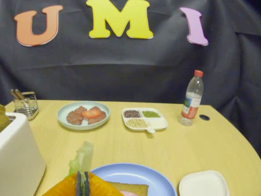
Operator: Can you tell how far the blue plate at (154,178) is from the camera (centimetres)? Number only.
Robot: 25.1
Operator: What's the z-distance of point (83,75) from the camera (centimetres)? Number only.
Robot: 74.3
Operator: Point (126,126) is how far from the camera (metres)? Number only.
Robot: 0.491
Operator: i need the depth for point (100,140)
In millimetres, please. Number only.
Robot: 396
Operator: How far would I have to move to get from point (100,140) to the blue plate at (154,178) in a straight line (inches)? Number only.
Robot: 8.5
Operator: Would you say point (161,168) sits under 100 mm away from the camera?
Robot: No.
